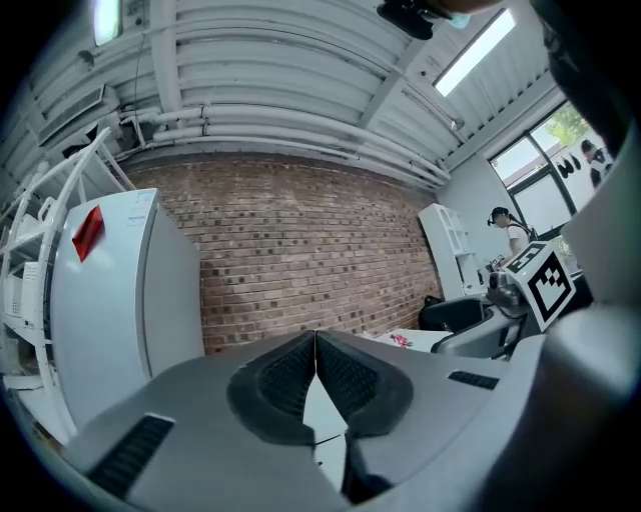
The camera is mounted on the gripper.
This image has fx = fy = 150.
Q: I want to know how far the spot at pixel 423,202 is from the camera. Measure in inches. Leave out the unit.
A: 80.0
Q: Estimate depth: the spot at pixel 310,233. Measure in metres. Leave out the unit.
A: 1.144
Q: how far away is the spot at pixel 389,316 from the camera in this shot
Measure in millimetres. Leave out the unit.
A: 1152
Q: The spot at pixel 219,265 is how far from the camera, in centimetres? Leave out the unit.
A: 85.0
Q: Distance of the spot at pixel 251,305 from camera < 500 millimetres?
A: No.
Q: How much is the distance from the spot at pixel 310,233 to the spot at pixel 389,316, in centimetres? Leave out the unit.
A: 93.8
